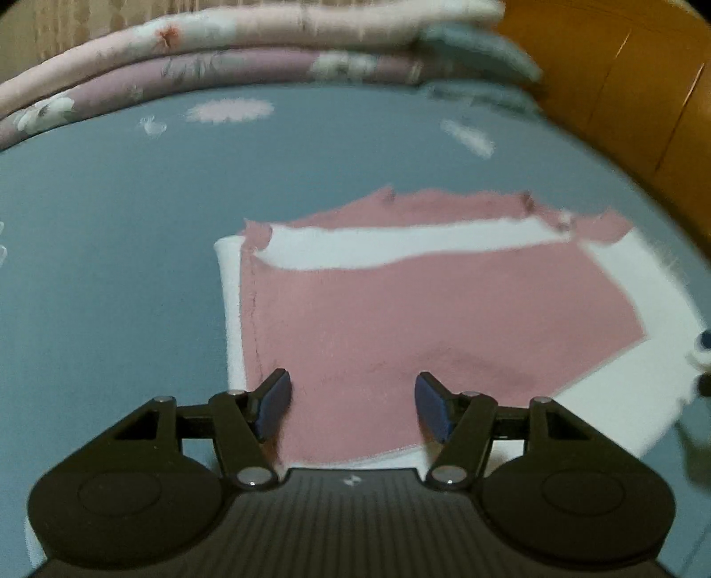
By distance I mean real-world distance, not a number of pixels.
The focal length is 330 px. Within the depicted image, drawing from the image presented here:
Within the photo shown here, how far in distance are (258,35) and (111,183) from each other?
0.540 metres

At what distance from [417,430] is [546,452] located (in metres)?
0.094

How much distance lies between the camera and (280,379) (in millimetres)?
131

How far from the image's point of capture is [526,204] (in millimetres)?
335

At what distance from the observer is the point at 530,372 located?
178 millimetres

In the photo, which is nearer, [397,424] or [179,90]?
[397,424]

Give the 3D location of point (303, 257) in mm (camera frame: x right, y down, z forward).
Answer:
(-32, -28, 216)

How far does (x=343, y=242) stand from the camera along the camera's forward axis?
0.763ft

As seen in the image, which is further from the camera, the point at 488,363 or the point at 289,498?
the point at 488,363

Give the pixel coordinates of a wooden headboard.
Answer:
[622, 80]

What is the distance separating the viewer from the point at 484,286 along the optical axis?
0.711ft

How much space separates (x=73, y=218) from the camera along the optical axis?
23.8cm

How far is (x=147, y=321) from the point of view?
0.179 m

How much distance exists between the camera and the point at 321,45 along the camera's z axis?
2.007 ft

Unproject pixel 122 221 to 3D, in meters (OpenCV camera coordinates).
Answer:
(-0.205, -0.070, 0.241)

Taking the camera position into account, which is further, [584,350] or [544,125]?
[544,125]

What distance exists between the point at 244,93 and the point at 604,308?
686 millimetres

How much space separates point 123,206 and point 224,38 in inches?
22.46
